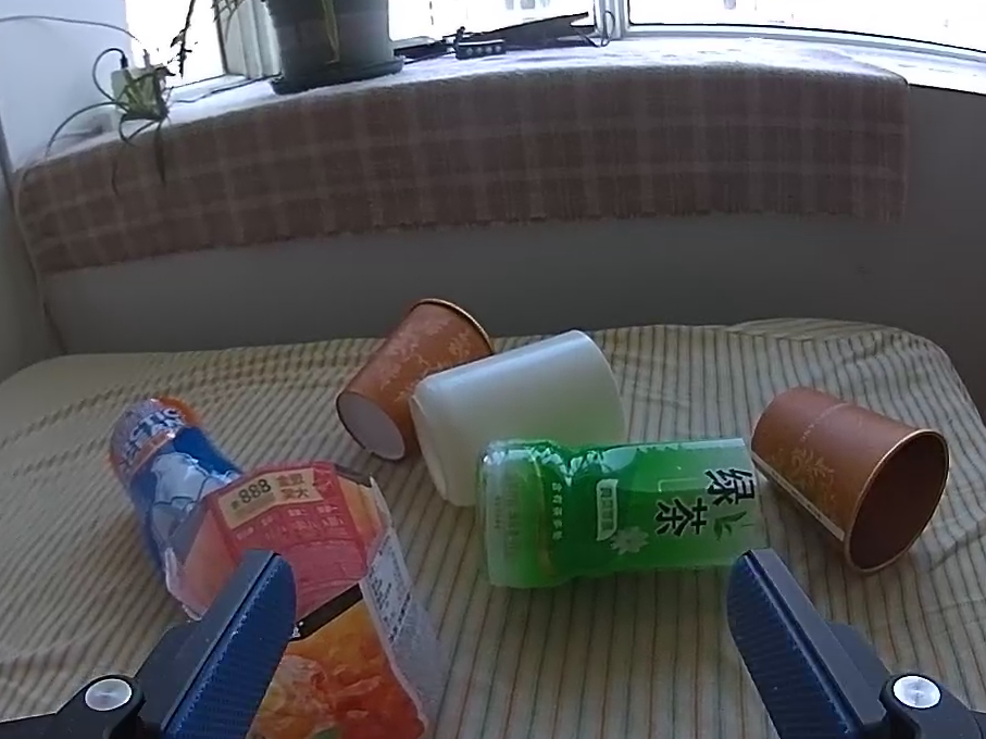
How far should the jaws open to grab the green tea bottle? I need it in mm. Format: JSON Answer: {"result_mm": 53}
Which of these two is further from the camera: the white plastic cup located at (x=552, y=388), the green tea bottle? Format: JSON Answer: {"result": "white plastic cup"}
